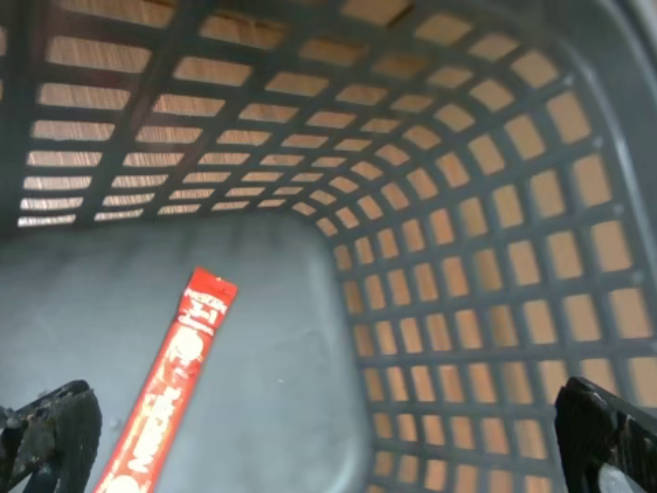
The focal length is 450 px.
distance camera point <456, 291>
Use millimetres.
Close to 284 mm.
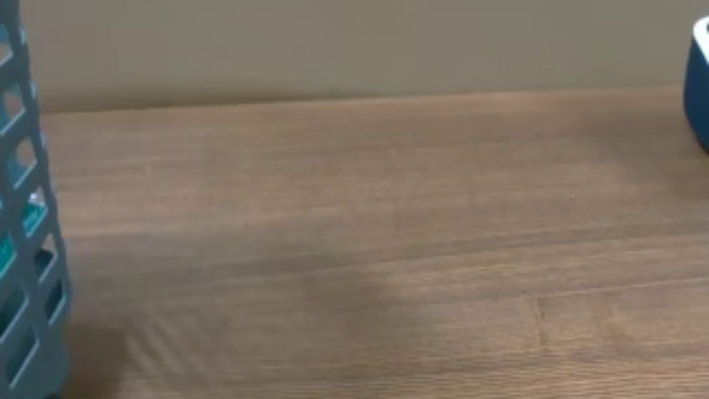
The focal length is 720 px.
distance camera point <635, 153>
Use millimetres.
Close to 503 mm.
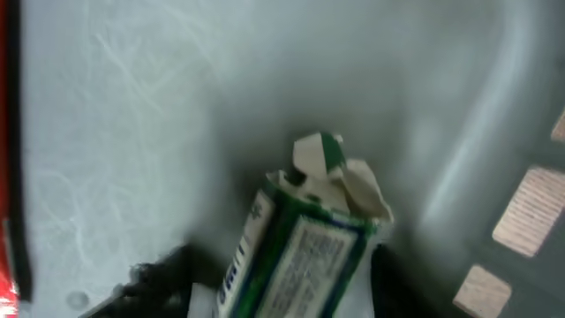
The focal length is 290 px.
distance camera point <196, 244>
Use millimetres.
Close to 94 mm.
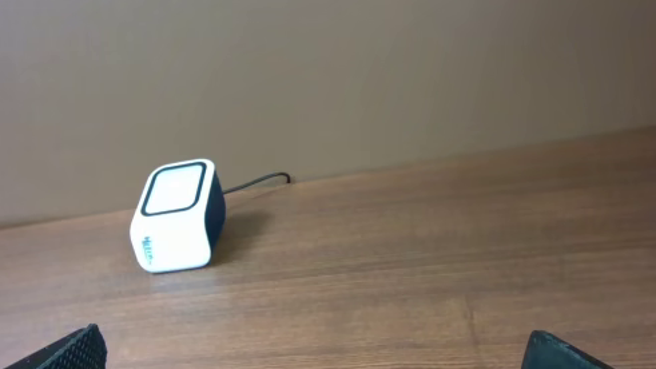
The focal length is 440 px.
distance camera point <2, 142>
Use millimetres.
Close to 644 mm.
